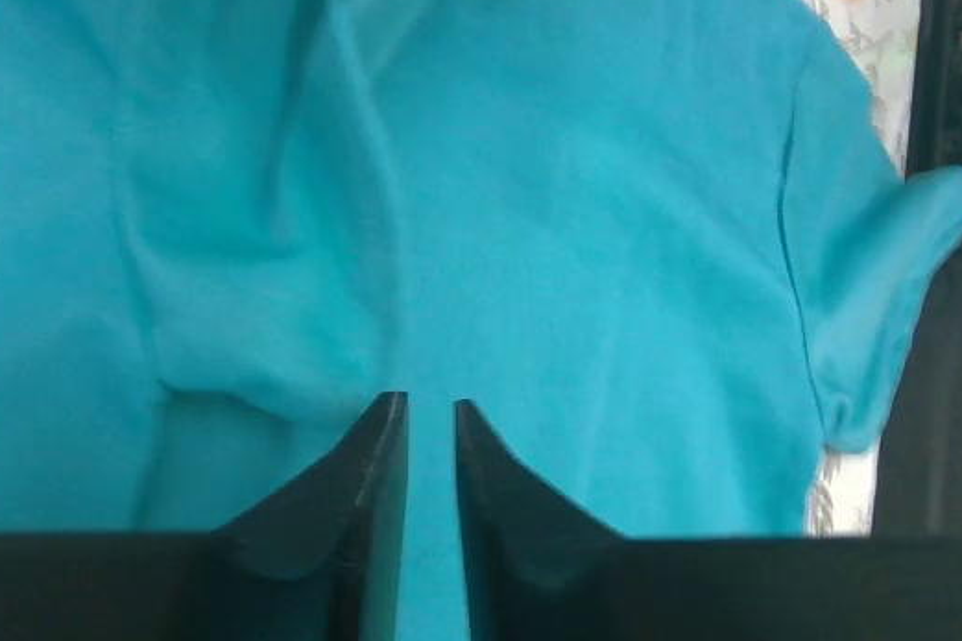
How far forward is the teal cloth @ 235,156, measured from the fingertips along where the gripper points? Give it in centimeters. 6.3 centimeters
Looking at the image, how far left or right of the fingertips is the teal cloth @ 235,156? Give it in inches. 1.9 inches left
